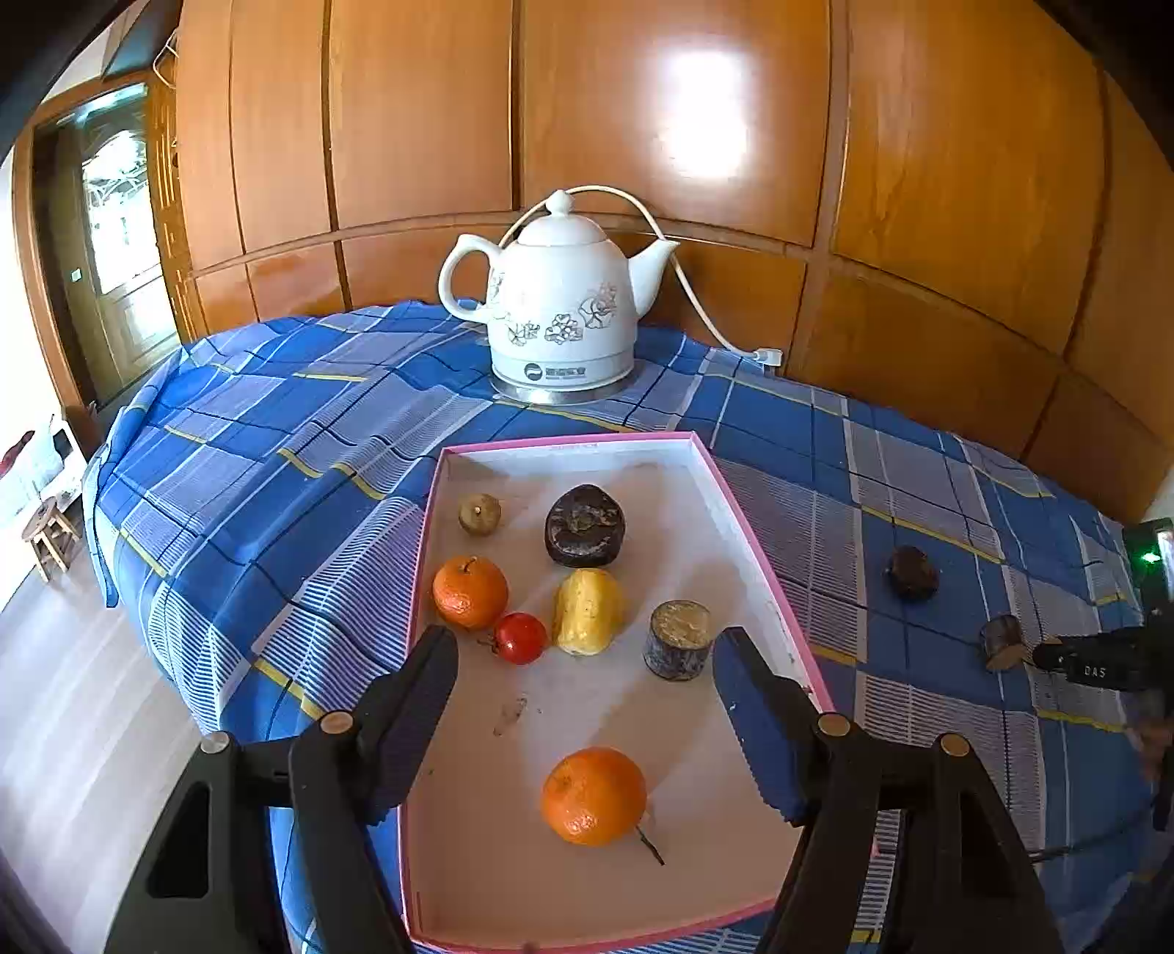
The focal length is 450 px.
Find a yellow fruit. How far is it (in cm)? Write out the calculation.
Position in the image: (588, 611)
Opposite edges: (583, 655), (594, 568)
Span in the image = sqrt((594 - 583)**2 + (655 - 568)**2) = 88 px
Actual span ~ 4.4 cm
Depth = focal length * actual span / span in the image = 450 * 4.4 / 88 = 22.5 cm
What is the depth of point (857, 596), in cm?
25.7
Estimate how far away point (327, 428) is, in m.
0.370
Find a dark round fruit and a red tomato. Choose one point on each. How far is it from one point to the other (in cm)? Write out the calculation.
Dark round fruit: pixel (585, 525), depth ~ 25.7 cm
Red tomato: pixel (519, 637), depth ~ 20.8 cm
Offset in the image plane ~ 6.1 cm
Depth offset = 25.7 - 20.8 = 4.9 cm
Straight-line distance = sqrt(offset in the image plane**2 + depth offset**2) = sqrt(6.1**2 + 4.9**2) = 7.8 cm
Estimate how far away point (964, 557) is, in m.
0.282
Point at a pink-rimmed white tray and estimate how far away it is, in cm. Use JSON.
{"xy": [685, 526], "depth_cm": 29.3}
